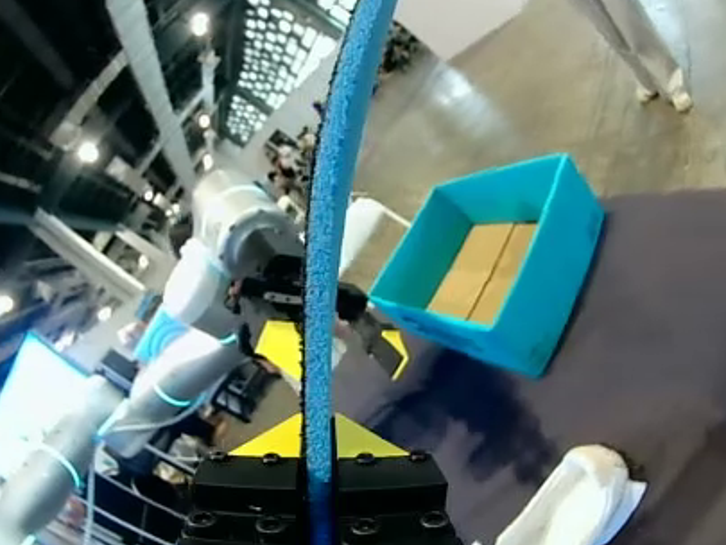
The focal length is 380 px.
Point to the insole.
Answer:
[343, 196]

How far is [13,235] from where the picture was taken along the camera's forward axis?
167.13 inches

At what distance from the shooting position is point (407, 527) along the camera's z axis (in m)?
0.067

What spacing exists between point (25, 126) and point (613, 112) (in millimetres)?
6738

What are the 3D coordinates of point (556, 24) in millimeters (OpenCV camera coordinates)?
(2156, -2624, 3006)

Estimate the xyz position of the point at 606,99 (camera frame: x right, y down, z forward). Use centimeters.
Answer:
(158.4, -108.6, 185.3)

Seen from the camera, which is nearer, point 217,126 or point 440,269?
point 440,269

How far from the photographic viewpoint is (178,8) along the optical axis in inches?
190.58

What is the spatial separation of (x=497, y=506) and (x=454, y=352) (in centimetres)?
31.1

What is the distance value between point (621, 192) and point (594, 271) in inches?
53.23

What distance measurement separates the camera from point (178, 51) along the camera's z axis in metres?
5.626

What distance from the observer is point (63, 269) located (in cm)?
555.2

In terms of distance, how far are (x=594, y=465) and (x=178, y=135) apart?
26.219 feet

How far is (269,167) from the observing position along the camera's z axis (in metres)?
6.915

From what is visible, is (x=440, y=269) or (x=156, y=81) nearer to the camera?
(x=440, y=269)

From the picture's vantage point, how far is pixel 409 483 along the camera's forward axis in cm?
7.5

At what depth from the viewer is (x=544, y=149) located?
2.189 meters

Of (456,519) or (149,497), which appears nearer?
(456,519)
